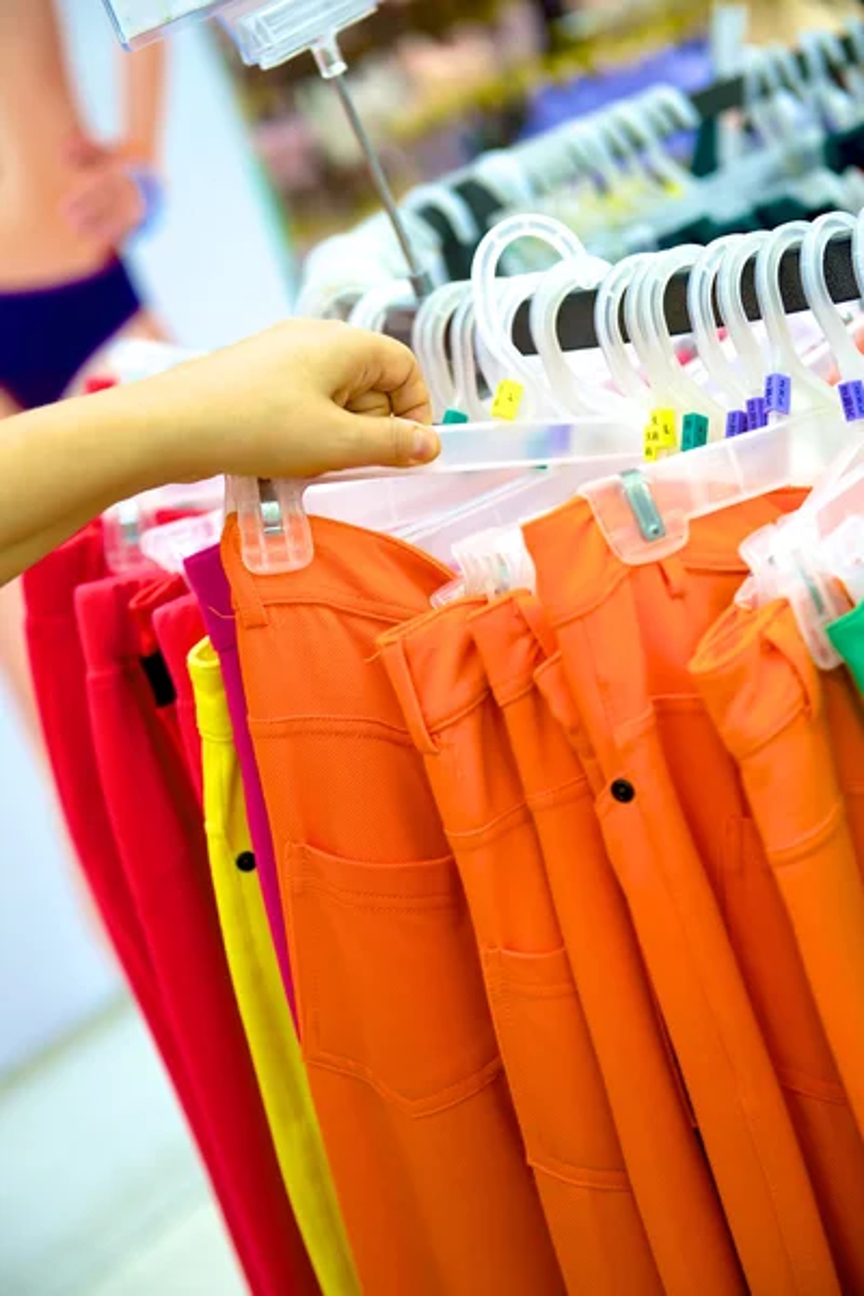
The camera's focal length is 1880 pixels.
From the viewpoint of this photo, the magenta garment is 91.8 centimetres away.
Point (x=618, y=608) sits 80.3 centimetres from the camera.
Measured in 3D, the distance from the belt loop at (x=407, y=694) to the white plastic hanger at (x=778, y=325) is 23.8 centimetres.
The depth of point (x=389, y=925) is 90.4 centimetres.
